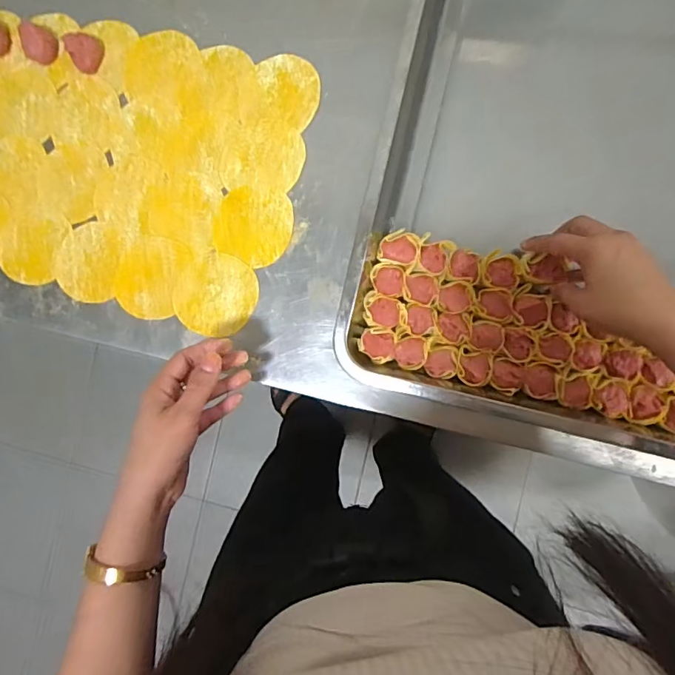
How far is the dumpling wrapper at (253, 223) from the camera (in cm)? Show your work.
Endpoints: (253, 188), (253, 269)
Real size ≈ 8.1 cm
Size in the image = 269 - 188 = 81 px
Focal length ≈ 490 px
Distance = focal length * real size / size in the image = 490 * 8.1 / 81 = 49.0 cm
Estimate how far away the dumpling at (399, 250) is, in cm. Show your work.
Endpoints: (379, 243), (418, 252)
Real size ≈ 3.8 cm
Size in the image = sqrt((418 - 379)^2 + (252 - 243)^2) = 40 px
Distance = focal length * real size / size in the image = 490 * 3.8 / 40 = 46.5 cm
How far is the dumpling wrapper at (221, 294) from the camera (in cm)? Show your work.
Endpoints: (172, 295), (259, 295)
Real size ≈ 8.9 cm
Size in the image = 259 - 172 = 87 px
Distance = focal length * real size / size in the image = 490 * 8.9 / 87 = 50.1 cm
